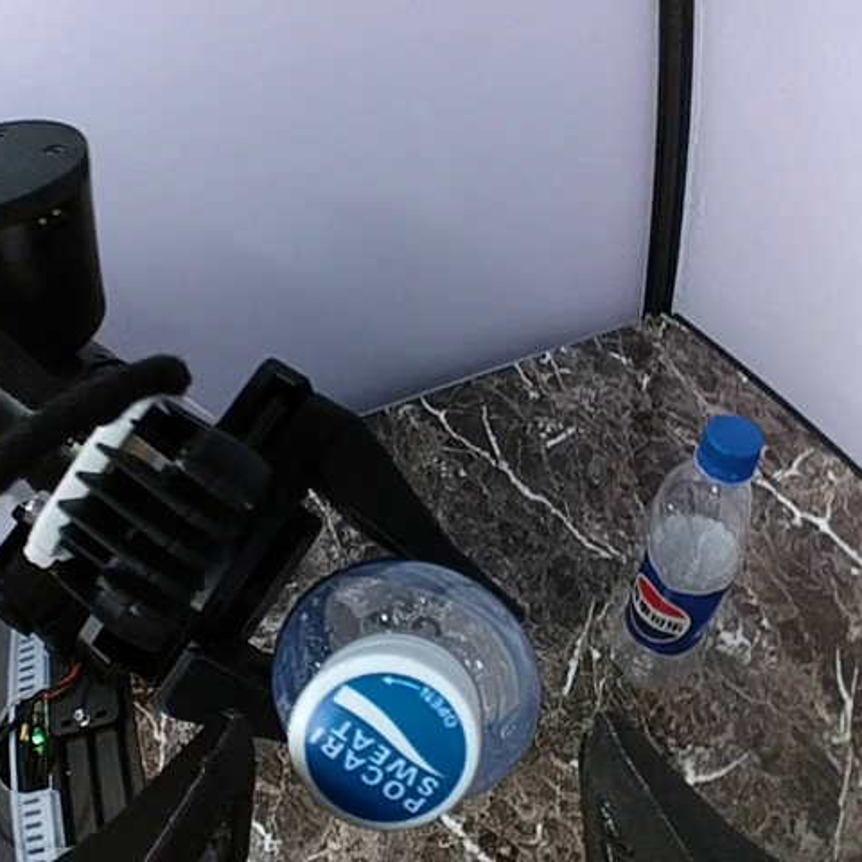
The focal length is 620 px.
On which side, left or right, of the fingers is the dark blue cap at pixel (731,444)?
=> right
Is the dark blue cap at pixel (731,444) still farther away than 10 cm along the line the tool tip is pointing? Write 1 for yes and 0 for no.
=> 1
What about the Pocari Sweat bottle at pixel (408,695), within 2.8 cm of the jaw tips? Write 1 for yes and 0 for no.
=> 1
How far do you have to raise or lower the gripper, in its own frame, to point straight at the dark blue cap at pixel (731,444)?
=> 2.9 cm down
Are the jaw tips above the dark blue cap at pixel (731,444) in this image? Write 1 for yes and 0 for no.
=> 0
